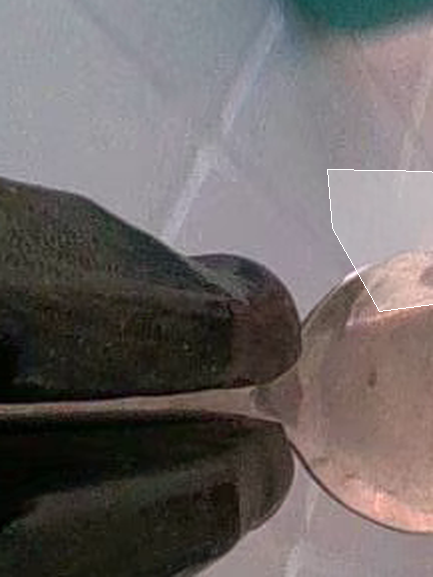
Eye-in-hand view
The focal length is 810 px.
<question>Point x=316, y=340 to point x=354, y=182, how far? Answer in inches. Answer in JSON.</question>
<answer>{"answer_in": 8.7}</answer>
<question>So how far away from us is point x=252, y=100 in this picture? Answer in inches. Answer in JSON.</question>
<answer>{"answer_in": 10.9}</answer>
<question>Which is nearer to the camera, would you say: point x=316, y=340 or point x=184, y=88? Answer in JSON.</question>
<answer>{"answer": "point x=316, y=340"}</answer>
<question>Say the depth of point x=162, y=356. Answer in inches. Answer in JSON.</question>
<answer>{"answer_in": 2.7}</answer>
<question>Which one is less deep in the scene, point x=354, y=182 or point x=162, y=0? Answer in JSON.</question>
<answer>{"answer": "point x=162, y=0"}</answer>
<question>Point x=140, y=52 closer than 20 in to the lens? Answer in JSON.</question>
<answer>{"answer": true}</answer>
